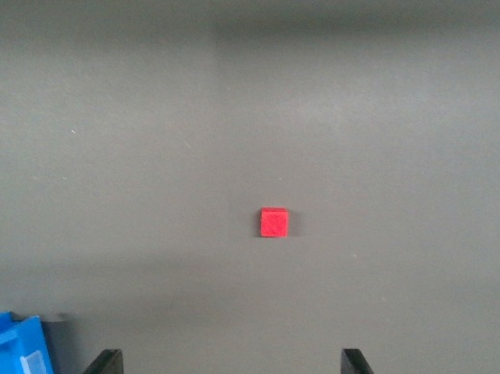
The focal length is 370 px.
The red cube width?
roughly 38 millimetres
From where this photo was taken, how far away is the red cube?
roughly 523 millimetres
